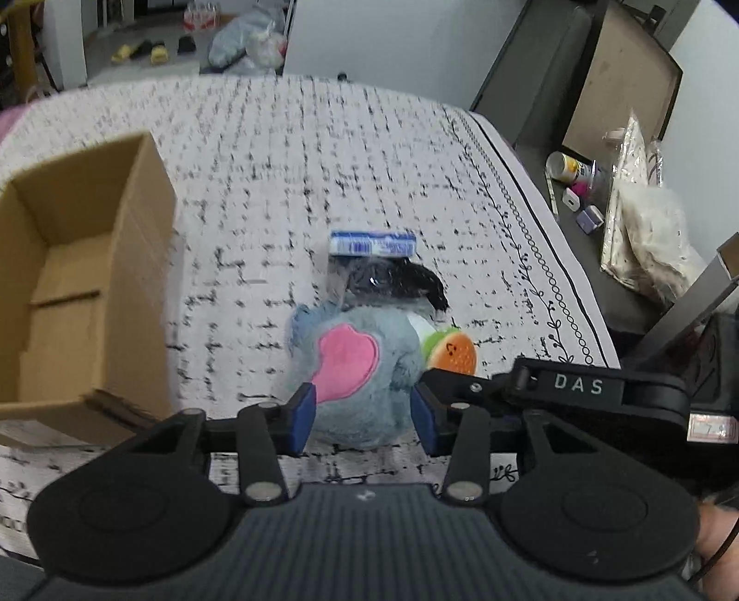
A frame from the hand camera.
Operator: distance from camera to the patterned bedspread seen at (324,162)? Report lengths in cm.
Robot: Maybe 38.0cm.
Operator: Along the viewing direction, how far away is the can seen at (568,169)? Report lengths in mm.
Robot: I'd say 581mm.
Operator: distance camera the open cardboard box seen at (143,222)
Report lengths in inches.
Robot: Around 7.0in.
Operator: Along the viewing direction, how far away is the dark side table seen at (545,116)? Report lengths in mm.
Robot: About 565mm from the camera.
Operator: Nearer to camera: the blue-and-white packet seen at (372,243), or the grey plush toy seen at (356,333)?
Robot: The grey plush toy, by the look of it.
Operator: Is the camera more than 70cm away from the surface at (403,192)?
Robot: no
